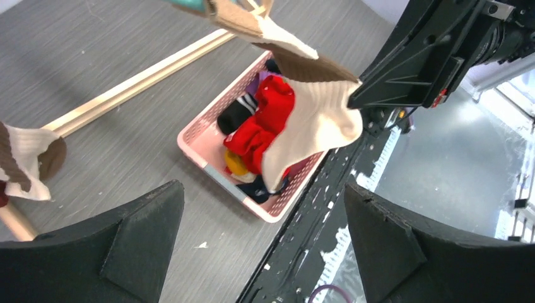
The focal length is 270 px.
- distance from camera to the pink basket at [201, 138]: 0.516 m.
- the pink basket at [201, 138] offset left or right: Left 0.122 m.
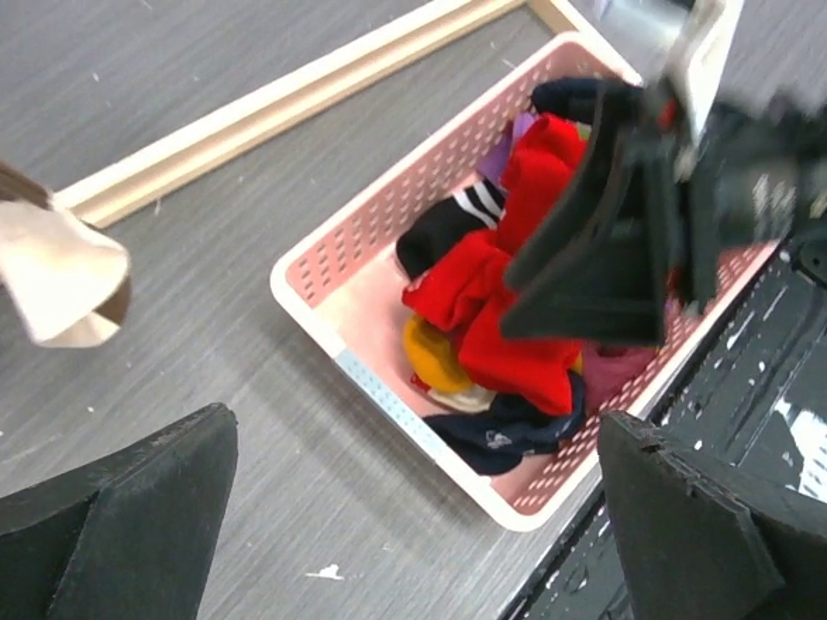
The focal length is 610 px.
- distance from camera to the pink basket at [340, 281]: 0.429 m.
- the pink basket at [340, 281] offset left or right: Left 0.057 m.
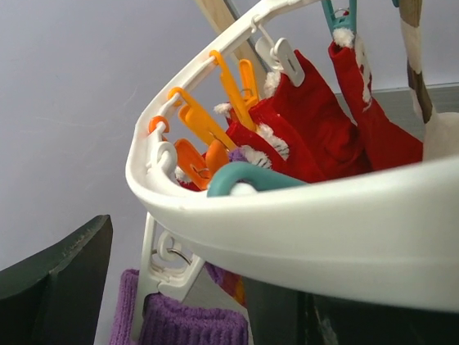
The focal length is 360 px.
- distance from camera to the white plastic clip at [164, 280]: 0.125 m.
- the teal plastic clip at [345, 21] offset left or right: Right 0.130 m.
